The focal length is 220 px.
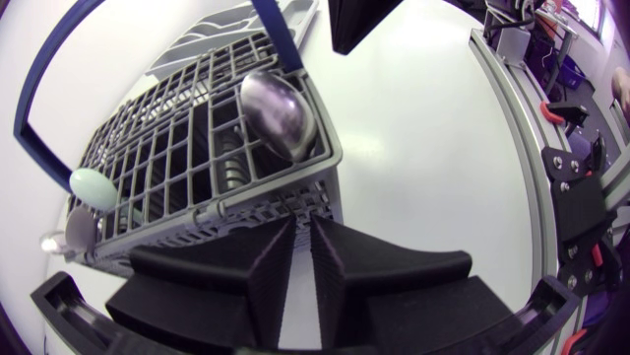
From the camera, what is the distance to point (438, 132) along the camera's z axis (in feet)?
0.702

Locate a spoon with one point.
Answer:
[278, 113]

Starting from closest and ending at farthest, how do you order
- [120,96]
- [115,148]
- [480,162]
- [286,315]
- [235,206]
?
[235,206] < [115,148] < [286,315] < [480,162] < [120,96]

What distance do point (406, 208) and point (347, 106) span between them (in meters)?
0.138

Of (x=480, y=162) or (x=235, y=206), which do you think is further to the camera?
(x=480, y=162)

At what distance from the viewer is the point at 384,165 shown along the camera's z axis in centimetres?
20.8

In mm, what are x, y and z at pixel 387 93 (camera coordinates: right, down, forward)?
(103, -85, 260)

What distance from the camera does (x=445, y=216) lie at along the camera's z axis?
6.55 inches

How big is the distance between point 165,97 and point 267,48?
8.5 cm

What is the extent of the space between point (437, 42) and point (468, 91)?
0.458 ft

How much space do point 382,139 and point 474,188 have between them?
11.1 cm

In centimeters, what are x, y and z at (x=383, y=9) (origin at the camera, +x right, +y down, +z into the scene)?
(5.1, -10.0, 11.6)

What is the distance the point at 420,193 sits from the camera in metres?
0.184

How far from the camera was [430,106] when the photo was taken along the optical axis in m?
0.236

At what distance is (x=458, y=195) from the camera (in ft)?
0.567

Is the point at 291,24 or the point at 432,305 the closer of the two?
the point at 432,305

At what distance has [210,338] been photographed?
0.084 ft

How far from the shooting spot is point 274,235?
0.071 meters
